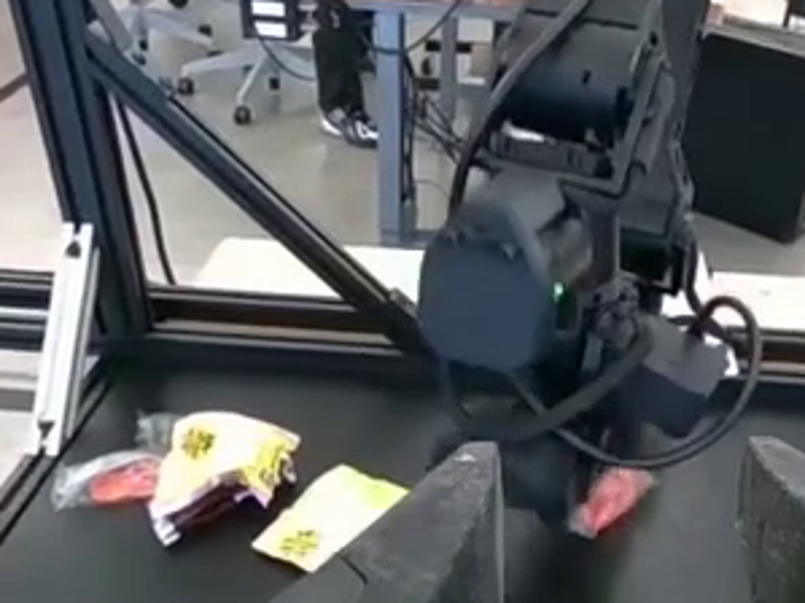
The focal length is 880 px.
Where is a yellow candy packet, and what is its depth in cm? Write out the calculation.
Position in the image: (345, 499)
Edges: (277, 558), (372, 478)
Size in the image = sqrt((372 - 277)**2 + (558 - 478)**2) = 124 px
Actual size ~ 7.4 cm
Depth = focal length * actual size / size in the image = 880 * 7.4 / 124 = 52.5 cm
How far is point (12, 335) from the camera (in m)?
0.635
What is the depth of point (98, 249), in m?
0.580
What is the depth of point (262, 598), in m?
0.465
